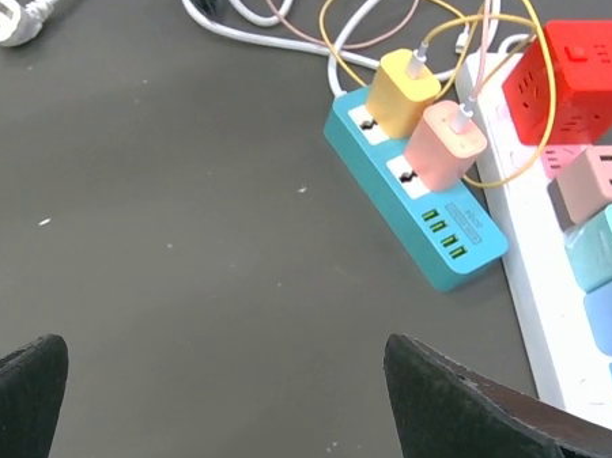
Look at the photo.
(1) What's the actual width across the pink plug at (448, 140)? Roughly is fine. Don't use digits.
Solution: Five centimetres.
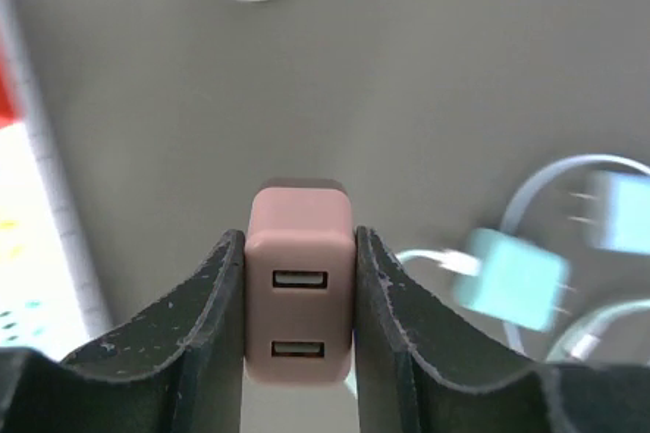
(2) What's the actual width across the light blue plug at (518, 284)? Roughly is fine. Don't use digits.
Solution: Four centimetres.
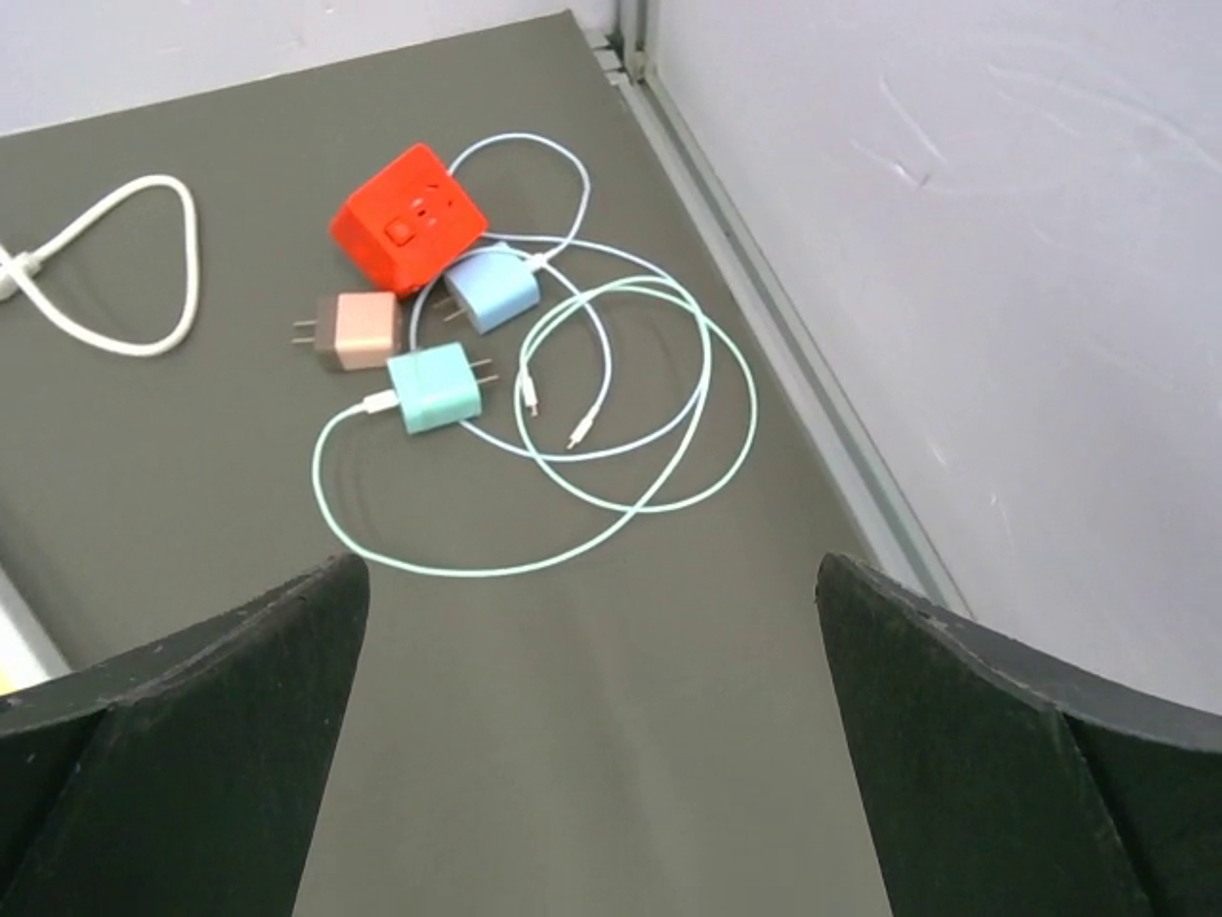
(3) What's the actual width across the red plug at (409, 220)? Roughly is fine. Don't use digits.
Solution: Eight centimetres.
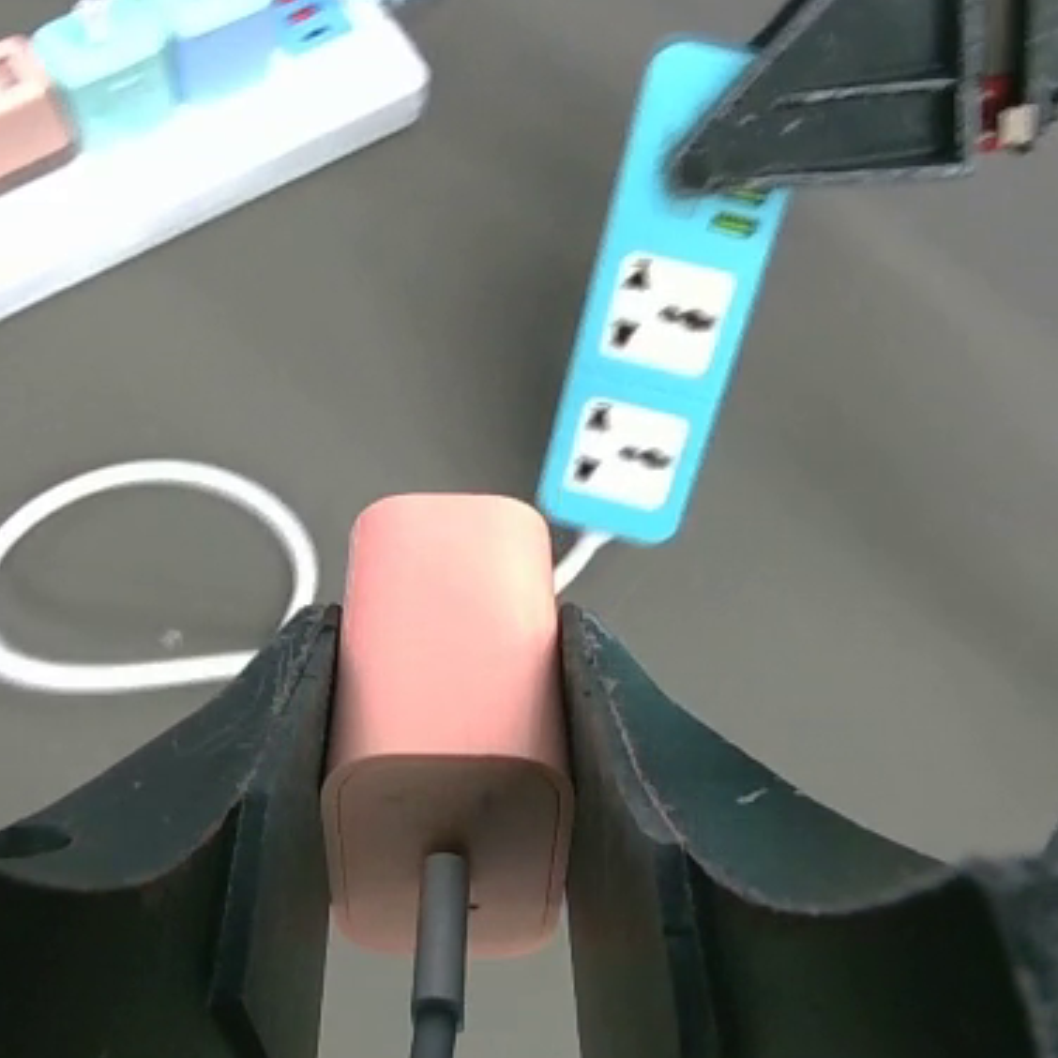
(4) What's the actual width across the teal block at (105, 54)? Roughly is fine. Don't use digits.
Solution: Four centimetres.
